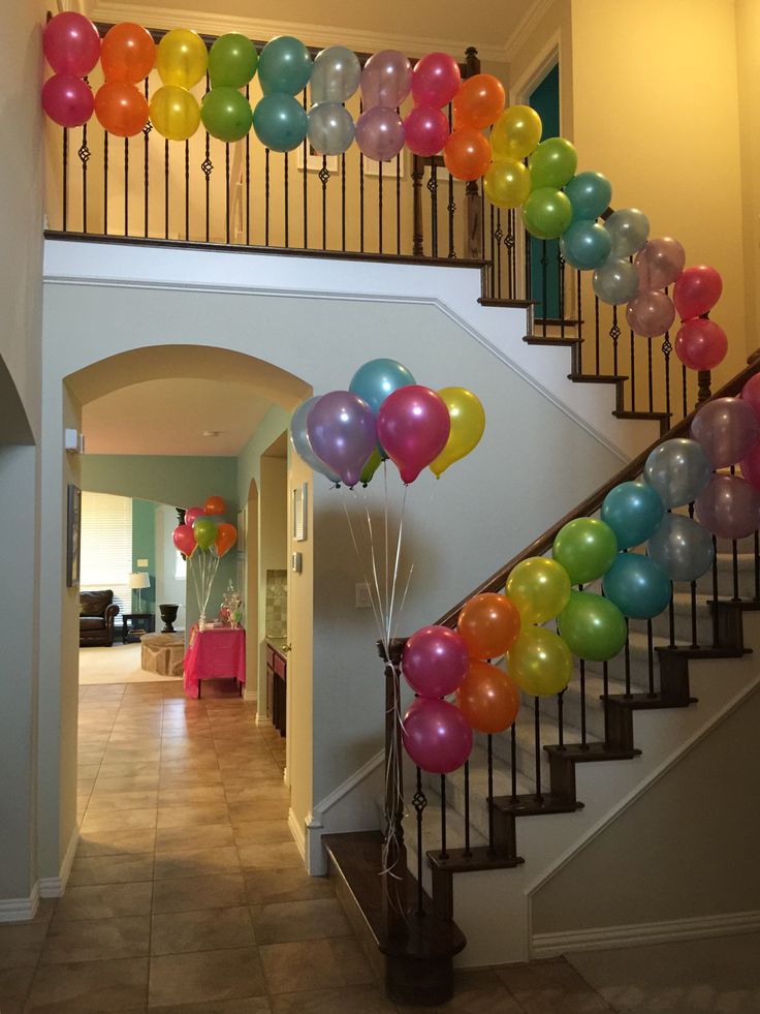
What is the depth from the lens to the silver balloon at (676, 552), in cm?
344.5
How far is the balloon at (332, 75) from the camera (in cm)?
419.9
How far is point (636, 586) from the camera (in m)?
3.426
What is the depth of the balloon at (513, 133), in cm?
439.5
